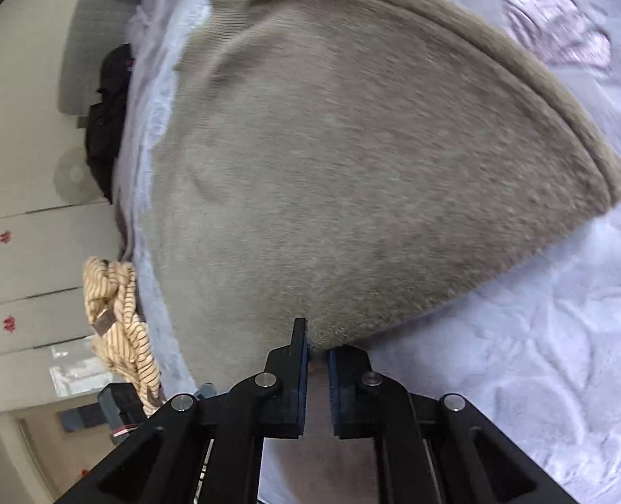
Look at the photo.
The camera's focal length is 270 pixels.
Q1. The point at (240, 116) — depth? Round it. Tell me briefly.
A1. The distance from the camera to the point at (240, 116) is 6 inches.

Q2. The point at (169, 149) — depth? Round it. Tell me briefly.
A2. The distance from the camera to the point at (169, 149) is 10 inches.

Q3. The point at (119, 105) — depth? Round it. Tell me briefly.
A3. The distance from the camera to the point at (119, 105) is 30 inches.

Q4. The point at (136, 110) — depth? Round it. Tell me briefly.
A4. The distance from the camera to the point at (136, 110) is 19 inches.

